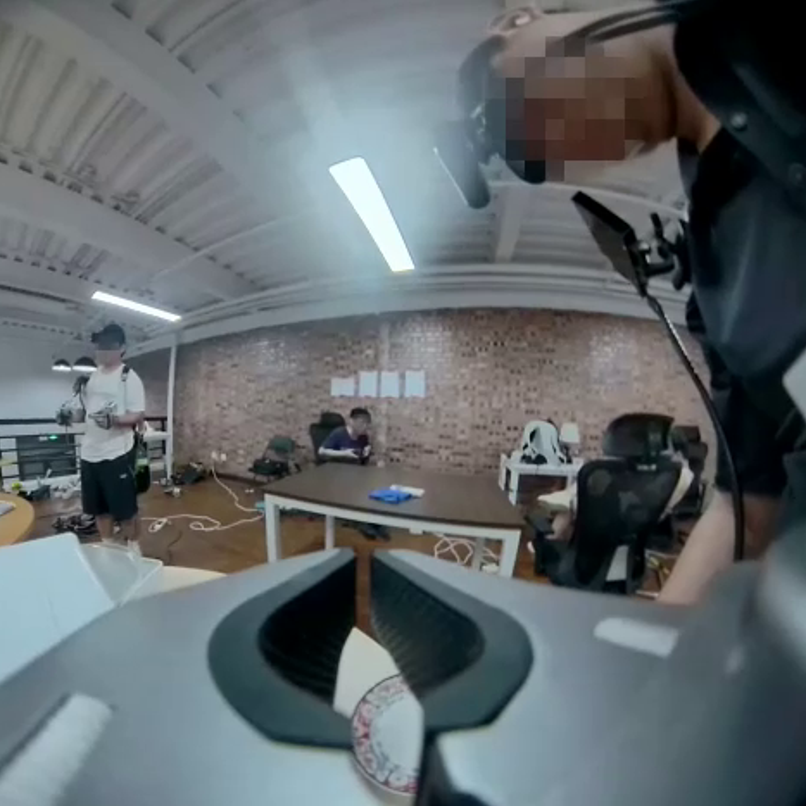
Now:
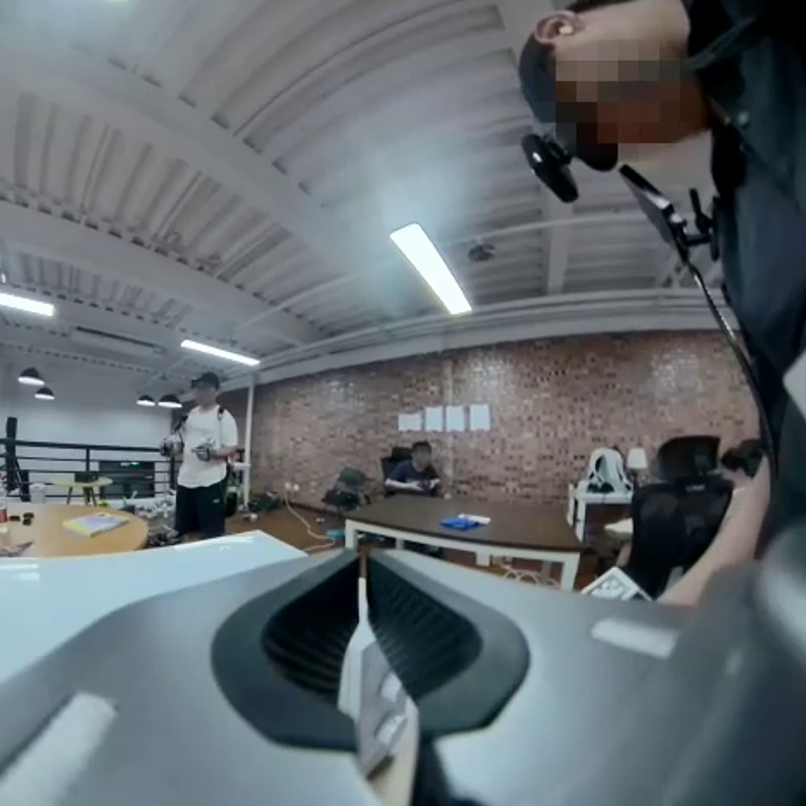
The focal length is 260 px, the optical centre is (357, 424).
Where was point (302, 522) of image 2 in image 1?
[230, 494]
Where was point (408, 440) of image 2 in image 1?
[341, 406]
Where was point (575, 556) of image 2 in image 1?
[516, 533]
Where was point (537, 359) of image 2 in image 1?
[477, 329]
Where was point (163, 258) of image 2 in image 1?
[76, 195]
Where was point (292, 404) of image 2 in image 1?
[218, 366]
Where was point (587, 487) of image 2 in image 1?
[521, 458]
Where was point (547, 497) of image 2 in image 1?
[479, 466]
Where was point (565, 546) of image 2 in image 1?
[506, 522]
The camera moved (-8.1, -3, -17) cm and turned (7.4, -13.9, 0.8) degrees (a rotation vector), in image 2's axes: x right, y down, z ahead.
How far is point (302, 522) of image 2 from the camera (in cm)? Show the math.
Match in image 1: (230, 494)
Lens distortion: too large to triangulate
Depth ≈ 338.4 cm
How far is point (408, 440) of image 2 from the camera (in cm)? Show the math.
Match in image 1: (341, 406)
Lens distortion: small
Corrected for the turn = (341, 406) rotated by (-7.4, 13.9, -0.8) degrees = (405, 440)
Parallax in x = 405 - 408 = -3 px, too small to triangulate
Depth ≈ 321.0 cm
